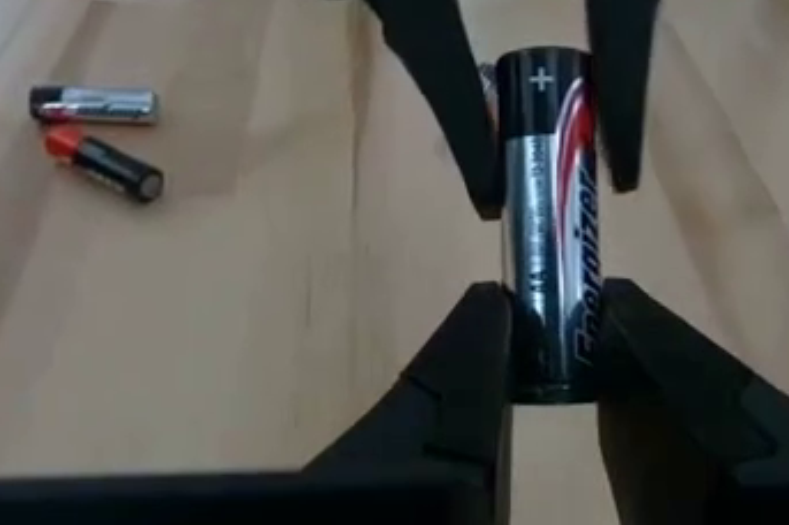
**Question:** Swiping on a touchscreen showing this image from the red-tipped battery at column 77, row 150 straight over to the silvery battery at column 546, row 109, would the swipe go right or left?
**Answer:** right

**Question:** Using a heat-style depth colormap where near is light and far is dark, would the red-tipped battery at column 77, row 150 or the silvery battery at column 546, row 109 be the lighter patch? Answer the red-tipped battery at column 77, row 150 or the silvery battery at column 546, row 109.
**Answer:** the silvery battery

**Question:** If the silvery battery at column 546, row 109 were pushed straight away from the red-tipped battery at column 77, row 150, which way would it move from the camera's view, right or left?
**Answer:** right

